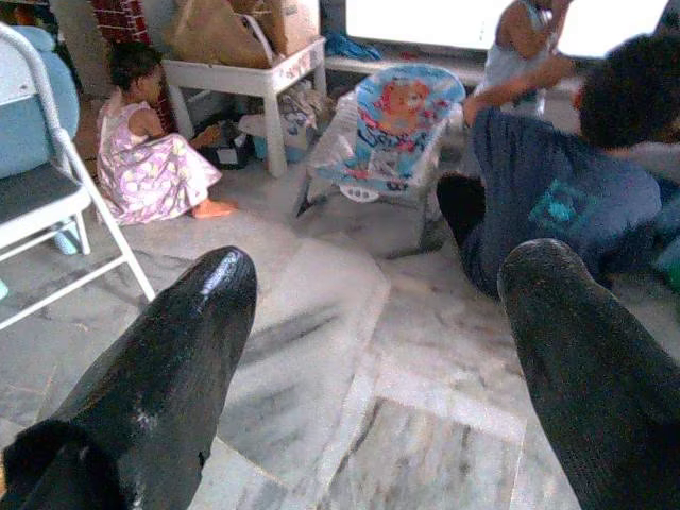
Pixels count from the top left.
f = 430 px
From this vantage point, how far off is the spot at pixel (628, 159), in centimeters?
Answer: about 88.1 centimeters
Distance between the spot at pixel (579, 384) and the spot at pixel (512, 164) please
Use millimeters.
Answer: about 951 millimeters
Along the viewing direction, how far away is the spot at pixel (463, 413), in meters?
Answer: about 0.902 meters
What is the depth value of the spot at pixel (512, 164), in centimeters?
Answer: about 93.6 centimeters
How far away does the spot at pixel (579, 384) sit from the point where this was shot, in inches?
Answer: about 2.9 inches
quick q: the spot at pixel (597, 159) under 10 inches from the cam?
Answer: no
